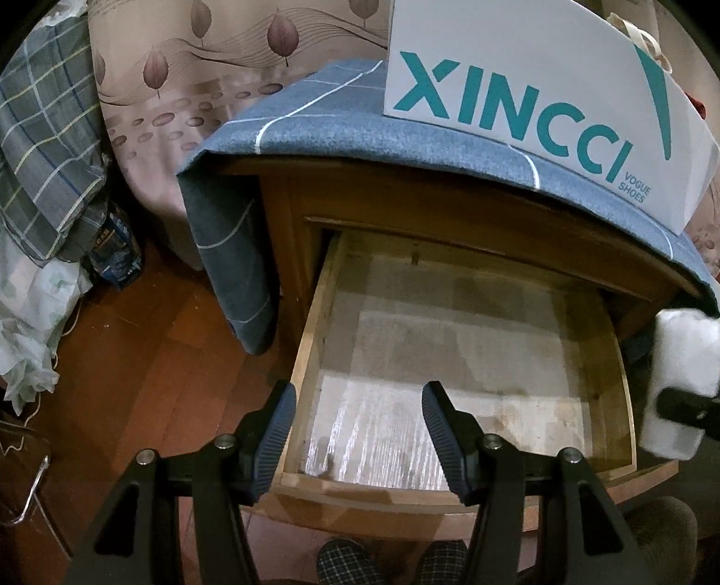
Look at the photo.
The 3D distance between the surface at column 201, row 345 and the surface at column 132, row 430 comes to 270 mm.
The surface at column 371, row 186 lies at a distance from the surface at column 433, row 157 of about 75 mm.
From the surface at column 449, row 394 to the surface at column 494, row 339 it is 96 mm.
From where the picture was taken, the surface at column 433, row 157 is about 108 mm away.
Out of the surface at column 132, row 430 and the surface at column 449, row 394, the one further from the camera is the surface at column 132, row 430.
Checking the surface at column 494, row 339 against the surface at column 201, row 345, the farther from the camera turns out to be the surface at column 201, row 345.
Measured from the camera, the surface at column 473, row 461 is 65 mm away.
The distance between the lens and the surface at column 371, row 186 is 179 mm.
